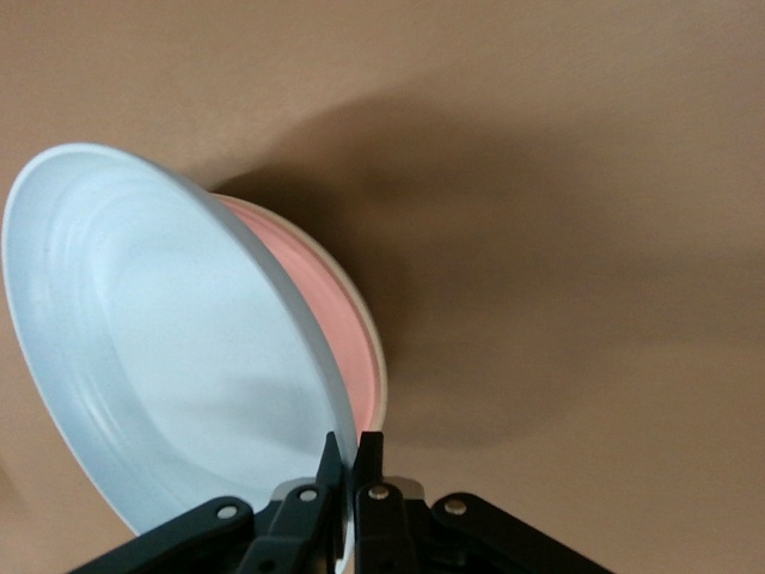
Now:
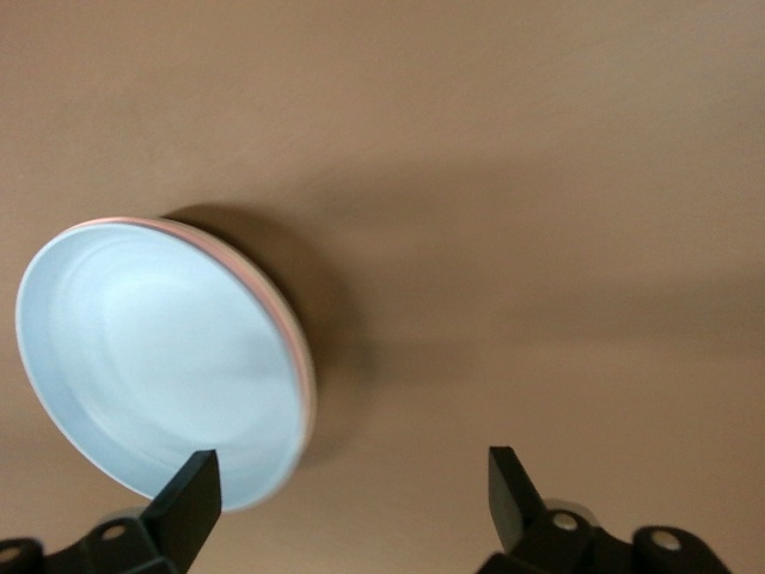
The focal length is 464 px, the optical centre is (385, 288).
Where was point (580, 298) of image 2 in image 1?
[728, 238]
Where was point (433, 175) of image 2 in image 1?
[523, 99]
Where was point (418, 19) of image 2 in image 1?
out of view
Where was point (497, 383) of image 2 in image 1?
[614, 353]
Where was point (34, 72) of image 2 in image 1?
[70, 45]
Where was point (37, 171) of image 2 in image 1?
hidden
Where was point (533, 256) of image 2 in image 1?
[661, 189]
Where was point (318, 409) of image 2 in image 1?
[398, 392]
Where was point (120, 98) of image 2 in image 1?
[156, 60]
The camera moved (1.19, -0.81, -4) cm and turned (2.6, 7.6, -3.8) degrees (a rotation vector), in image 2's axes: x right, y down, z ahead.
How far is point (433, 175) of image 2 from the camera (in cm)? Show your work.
Match in image 1: (523, 99)
Lens distortion: small
With the camera's turn undone = (523, 99) rotated by (-2.6, -7.6, 3.8) degrees = (467, 136)
Disparity in y = 136 - 175 = -39 px
Pixels from centre = 136 - 288 = -152 px
Depth = (focal length * move down - pixels from centre * move ahead) / disparity = (464 * (-0.81) - (-152) * (-4)) / (-39) = (-375.84 - 608) / (-39) = -983.84 / (-39) = 25.2 cm
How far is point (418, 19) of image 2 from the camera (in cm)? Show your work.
Match in image 1: out of view, so can't triangulate
Depth ~ 22.3 cm
